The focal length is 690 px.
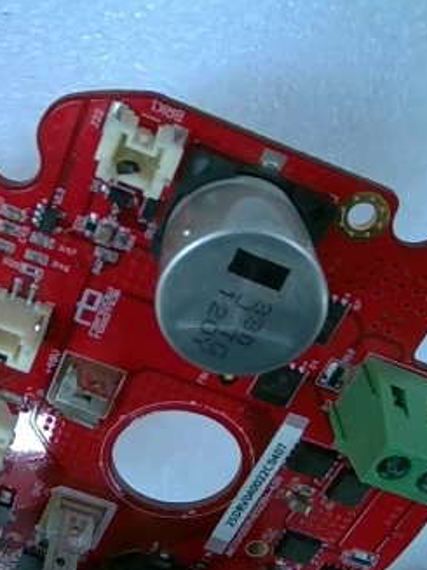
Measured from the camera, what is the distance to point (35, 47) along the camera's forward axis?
0.109 m

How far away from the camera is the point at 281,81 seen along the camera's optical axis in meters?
0.118

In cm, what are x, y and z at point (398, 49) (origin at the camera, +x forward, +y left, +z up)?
(11.9, -3.1, 4.0)

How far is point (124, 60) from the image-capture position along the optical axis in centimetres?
11.2

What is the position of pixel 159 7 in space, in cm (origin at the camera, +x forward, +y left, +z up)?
(11.0, 0.9, 4.5)

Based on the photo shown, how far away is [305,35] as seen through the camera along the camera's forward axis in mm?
116

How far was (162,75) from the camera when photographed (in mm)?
115

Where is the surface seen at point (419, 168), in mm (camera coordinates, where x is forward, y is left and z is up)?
(129, -37, 21)

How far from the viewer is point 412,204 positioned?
0.132m

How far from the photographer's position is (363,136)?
0.125m

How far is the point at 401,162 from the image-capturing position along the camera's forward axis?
5.05 inches

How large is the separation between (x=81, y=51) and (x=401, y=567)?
0.144 metres

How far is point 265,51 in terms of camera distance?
11.6 centimetres
